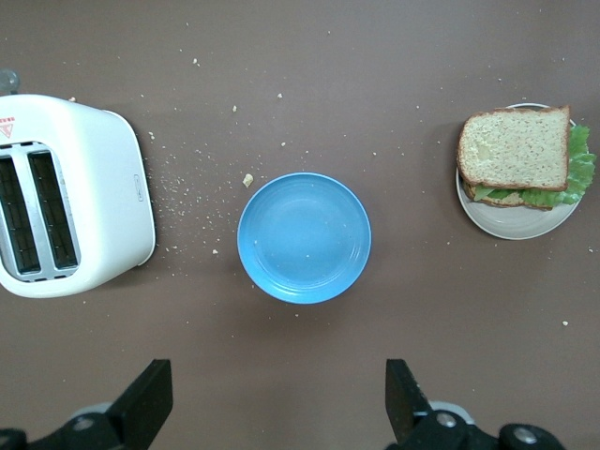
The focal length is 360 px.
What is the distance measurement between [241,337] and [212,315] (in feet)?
0.192

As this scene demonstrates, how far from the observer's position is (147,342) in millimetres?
586

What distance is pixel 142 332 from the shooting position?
583 mm

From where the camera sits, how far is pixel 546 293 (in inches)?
23.00

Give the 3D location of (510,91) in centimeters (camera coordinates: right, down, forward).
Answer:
(30.9, -20.6, 53.7)

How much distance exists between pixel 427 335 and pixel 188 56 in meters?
0.564

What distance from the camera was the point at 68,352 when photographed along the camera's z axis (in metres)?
0.587

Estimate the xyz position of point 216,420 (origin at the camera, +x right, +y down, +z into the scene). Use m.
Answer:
(-0.147, 0.324, 0.610)

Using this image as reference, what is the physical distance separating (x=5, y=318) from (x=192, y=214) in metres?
0.349

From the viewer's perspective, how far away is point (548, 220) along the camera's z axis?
21.76 inches

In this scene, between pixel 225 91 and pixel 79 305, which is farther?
pixel 79 305

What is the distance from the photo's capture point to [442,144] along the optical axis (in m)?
0.547

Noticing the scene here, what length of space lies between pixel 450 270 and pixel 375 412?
272mm

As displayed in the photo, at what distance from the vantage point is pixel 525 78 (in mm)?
535

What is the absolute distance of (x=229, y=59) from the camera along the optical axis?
0.521m

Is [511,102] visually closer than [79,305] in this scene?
Yes
